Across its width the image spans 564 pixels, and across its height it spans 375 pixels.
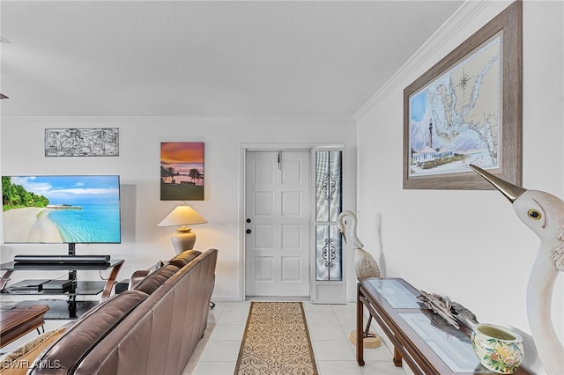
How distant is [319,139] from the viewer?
383 centimetres

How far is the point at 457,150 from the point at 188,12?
1643 millimetres

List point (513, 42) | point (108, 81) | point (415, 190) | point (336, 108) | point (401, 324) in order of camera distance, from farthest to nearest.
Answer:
1. point (336, 108)
2. point (108, 81)
3. point (415, 190)
4. point (401, 324)
5. point (513, 42)

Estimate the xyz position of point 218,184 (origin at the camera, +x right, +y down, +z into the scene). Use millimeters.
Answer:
(-825, -40, 3803)

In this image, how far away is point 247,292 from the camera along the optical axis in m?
3.98

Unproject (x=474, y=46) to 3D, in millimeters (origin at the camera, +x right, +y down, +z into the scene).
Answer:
(974, -715, 1468)

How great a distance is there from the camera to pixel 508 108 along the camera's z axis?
124cm

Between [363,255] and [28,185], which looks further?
[28,185]

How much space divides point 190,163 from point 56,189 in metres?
1.58

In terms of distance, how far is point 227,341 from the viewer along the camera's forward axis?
278 centimetres

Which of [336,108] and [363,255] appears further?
[336,108]

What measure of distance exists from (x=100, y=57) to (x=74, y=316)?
2815 millimetres

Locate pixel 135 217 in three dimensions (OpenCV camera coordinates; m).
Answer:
(-1.91, 0.40, 3.79)

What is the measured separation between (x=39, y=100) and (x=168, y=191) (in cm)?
163

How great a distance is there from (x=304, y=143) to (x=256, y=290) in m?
2.12

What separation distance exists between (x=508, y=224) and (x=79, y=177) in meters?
4.08

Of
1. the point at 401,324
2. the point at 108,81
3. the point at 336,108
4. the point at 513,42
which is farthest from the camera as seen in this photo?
the point at 336,108

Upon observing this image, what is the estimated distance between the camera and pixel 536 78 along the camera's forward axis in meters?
1.12

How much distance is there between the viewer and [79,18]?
159 centimetres

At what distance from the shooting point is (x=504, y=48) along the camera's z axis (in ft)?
4.16

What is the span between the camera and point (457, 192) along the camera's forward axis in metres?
1.64

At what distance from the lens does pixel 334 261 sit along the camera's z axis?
3.78 metres
